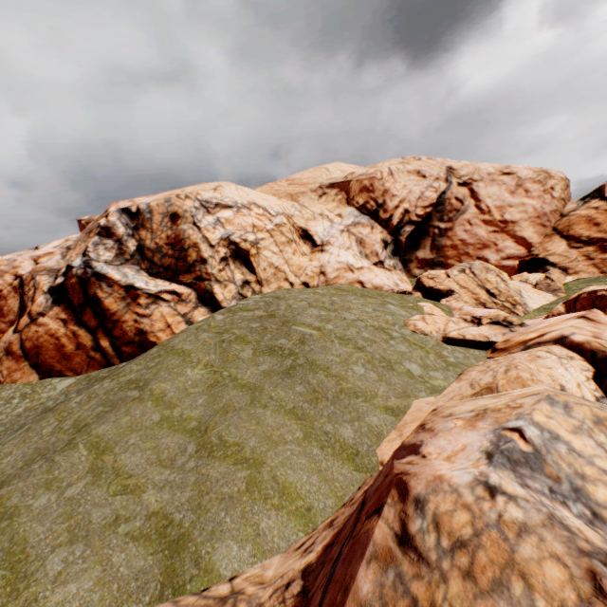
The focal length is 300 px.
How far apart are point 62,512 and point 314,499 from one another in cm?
857

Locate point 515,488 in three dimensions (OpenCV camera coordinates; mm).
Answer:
(2301, 2013, 3295)

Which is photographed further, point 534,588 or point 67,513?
point 67,513

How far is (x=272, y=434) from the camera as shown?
40.0 ft

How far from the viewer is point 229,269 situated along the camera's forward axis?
26.6 meters

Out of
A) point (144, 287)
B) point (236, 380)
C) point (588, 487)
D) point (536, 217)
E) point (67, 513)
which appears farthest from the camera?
point (536, 217)

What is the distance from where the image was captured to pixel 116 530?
9336 millimetres

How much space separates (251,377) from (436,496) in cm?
1339

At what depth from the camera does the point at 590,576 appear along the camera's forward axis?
247 cm

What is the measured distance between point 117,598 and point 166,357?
1307 centimetres

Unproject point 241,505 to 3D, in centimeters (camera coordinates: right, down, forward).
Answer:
(-191, 621, 931)

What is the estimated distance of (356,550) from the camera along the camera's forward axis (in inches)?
154

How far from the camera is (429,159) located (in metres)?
42.5

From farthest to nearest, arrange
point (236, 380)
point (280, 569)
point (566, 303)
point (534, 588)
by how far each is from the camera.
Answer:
1. point (566, 303)
2. point (236, 380)
3. point (280, 569)
4. point (534, 588)

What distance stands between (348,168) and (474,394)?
4486 centimetres

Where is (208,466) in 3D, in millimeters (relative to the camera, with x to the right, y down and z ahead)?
(-3457, 5899, 11008)

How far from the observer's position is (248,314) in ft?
77.2

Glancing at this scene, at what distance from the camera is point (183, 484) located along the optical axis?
34.6 ft

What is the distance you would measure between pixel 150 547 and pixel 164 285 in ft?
65.8

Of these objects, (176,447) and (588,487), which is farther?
(176,447)

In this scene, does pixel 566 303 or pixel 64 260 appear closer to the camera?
pixel 566 303

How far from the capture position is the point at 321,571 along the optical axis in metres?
5.32

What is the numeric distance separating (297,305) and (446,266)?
80.5ft
